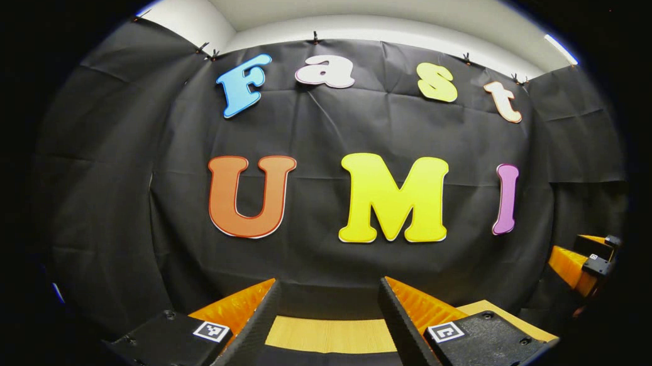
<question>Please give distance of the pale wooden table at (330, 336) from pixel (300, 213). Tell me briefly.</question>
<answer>Straight line: 460 millimetres.</answer>
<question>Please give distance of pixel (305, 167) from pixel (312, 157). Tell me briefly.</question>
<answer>Straight line: 42 millimetres.</answer>
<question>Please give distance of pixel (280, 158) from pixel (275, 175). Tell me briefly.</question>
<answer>Straight line: 68 millimetres.</answer>
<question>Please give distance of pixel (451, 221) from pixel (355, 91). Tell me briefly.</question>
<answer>Straight line: 633 millimetres.</answer>
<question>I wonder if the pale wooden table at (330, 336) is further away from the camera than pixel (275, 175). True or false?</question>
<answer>false</answer>
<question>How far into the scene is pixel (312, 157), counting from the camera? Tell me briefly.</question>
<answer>Roughly 658 millimetres from the viewpoint.</answer>
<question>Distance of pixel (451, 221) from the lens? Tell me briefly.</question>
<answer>It's about 580 millimetres away.</answer>
